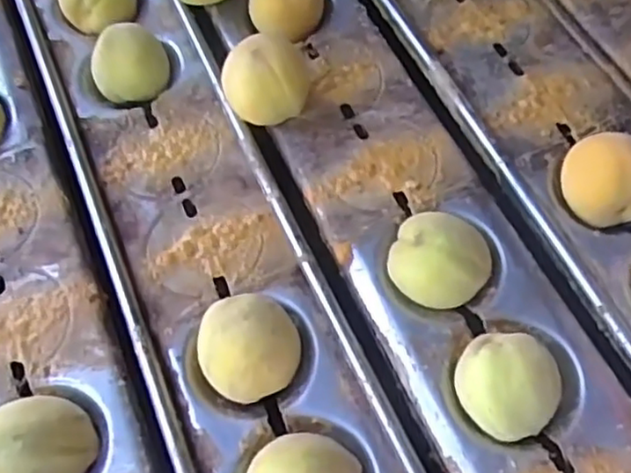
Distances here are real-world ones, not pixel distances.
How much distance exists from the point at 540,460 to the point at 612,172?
0.643ft

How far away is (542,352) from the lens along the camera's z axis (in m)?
0.404

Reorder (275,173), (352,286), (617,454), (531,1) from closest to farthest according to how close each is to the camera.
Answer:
(617,454), (352,286), (275,173), (531,1)

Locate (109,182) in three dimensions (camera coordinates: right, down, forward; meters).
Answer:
(-0.157, -0.041, 0.520)

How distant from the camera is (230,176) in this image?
20.46 inches

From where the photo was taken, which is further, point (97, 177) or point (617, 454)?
point (97, 177)

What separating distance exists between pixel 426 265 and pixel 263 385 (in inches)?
5.11

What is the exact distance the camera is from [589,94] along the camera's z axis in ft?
1.702

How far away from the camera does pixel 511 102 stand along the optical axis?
520mm

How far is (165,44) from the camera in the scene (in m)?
0.587

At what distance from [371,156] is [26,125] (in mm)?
277

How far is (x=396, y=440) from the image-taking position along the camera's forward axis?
0.410 m

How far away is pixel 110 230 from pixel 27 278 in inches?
2.56

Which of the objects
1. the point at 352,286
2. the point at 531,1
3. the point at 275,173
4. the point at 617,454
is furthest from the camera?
the point at 531,1

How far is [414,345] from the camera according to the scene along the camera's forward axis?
0.439 m

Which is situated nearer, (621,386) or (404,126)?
(621,386)

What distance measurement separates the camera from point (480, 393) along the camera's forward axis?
39.4cm

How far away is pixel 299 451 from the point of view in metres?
0.384

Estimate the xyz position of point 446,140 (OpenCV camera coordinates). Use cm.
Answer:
(10.1, -7.4, 50.9)

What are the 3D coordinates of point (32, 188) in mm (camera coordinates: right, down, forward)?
(-213, -36, 515)

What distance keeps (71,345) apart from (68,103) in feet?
0.675

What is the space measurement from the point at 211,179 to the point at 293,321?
0.440ft

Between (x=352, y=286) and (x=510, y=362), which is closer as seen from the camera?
(x=510, y=362)
